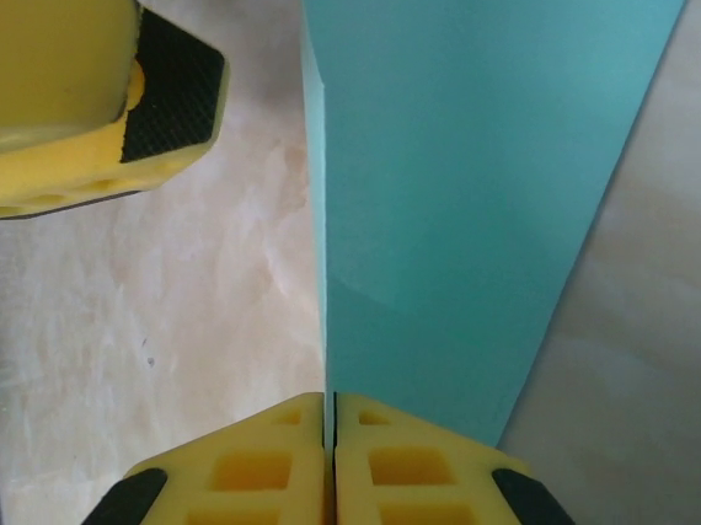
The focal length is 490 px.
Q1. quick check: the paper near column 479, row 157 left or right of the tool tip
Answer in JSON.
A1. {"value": "right"}

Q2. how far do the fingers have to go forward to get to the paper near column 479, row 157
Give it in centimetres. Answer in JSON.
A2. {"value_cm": 3}

